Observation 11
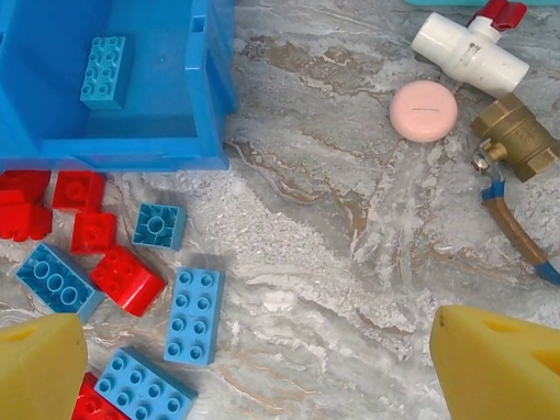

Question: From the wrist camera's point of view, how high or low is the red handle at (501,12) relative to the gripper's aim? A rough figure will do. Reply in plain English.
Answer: Nudge it 0.04 meters up.

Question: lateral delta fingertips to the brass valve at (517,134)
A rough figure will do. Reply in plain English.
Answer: About 0.18 meters to the right, I think.

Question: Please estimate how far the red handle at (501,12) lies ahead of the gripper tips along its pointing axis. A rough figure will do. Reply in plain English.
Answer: 0.25 meters forward.

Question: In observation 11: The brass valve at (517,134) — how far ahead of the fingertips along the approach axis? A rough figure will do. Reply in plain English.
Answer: The brass valve at (517,134) is 0.20 meters ahead.

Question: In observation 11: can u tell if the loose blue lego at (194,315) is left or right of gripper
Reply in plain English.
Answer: My answer: left.

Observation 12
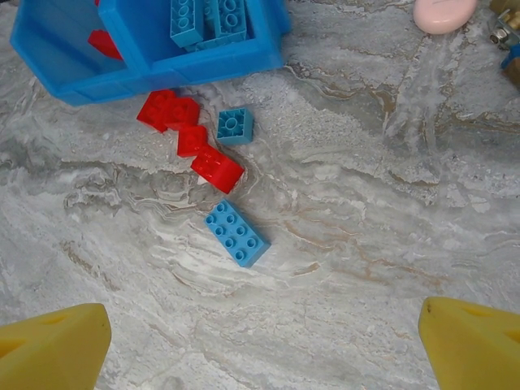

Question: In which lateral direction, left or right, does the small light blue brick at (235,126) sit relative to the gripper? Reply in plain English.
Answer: Left, no doubt.

